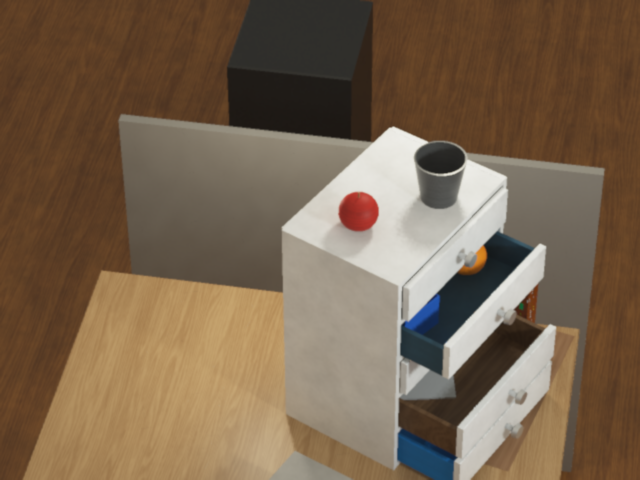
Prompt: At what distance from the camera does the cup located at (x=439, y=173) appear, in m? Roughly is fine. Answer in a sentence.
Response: Measured from the camera, the cup located at (x=439, y=173) is 3.6 meters away.

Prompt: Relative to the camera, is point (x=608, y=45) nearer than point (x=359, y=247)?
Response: No

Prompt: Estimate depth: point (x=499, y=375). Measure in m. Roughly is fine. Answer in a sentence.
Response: Looking through the camera, point (x=499, y=375) is about 3.8 meters away.

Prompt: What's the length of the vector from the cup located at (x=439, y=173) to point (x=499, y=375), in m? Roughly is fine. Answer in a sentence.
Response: Between the cup located at (x=439, y=173) and point (x=499, y=375), the distance is 0.4 meters.

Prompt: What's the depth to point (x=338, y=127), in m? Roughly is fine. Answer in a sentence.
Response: Point (x=338, y=127) lies at roughly 5.0 meters from the camera.

